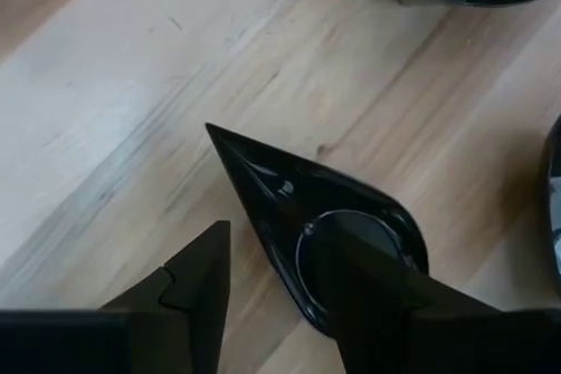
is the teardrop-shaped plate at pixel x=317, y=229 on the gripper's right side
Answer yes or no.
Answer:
yes
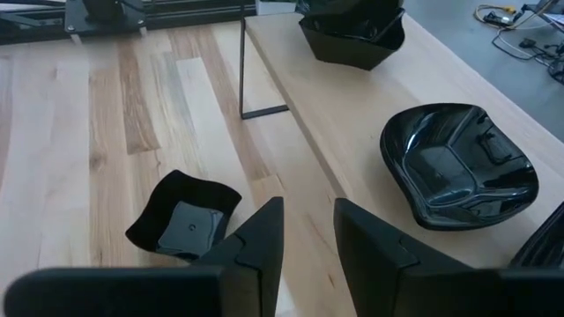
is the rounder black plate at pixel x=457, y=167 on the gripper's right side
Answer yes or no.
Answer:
yes
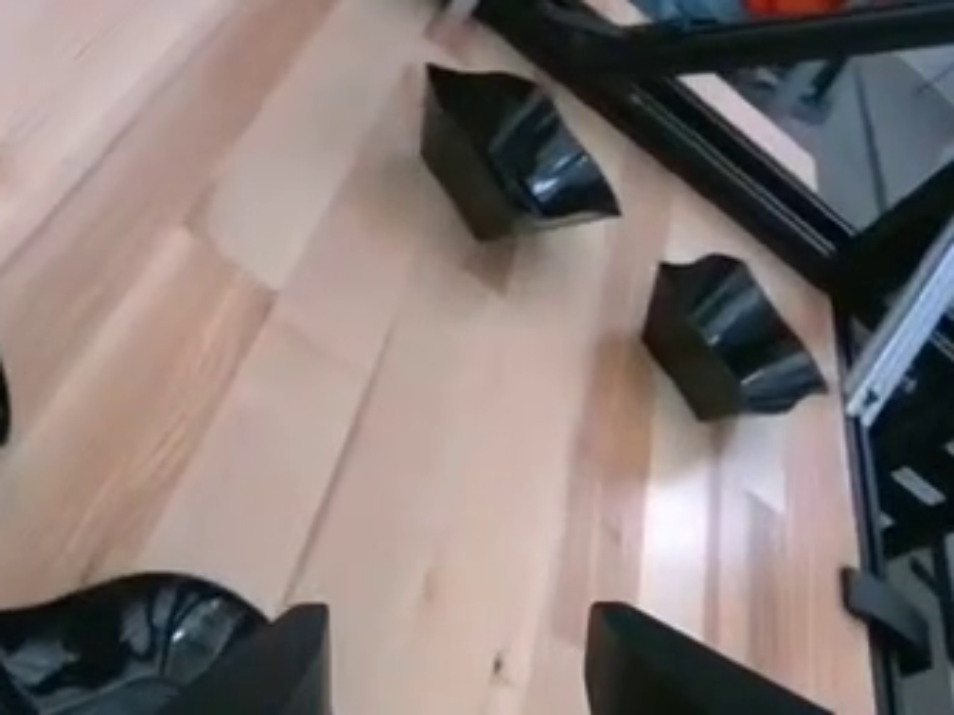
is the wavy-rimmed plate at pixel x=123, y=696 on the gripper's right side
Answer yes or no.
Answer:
no
